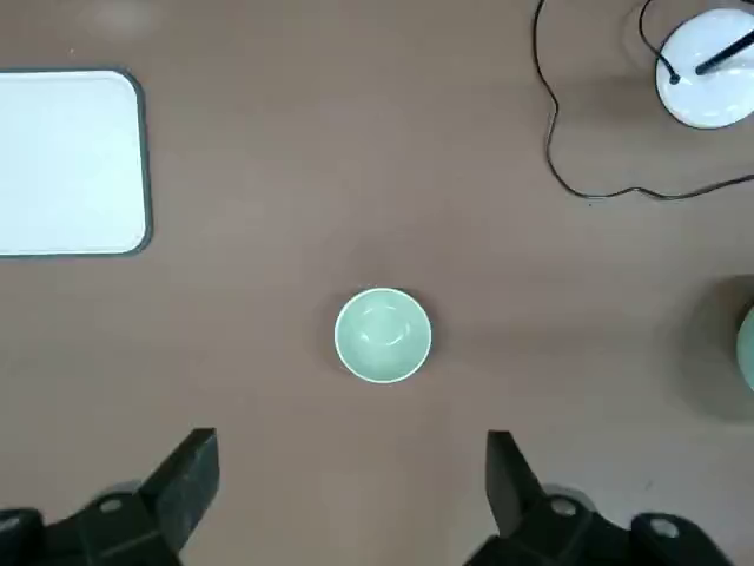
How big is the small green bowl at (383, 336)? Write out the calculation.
Real span: about 12.5 cm
Opposite edges: (333, 336), (431, 336)
Apparent span = 431 - 333 = 98 px
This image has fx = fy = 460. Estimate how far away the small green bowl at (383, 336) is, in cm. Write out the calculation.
Depth = focal length * real span / apparent span = 460 * 12.5 / 98 = 58.7 cm
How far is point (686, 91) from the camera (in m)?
0.562
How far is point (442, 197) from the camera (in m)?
0.603
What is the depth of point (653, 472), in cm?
62.7
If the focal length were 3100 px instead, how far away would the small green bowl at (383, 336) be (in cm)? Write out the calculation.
Depth = focal length * real span / apparent span = 3100 * 12.5 / 98 = 395.4 cm
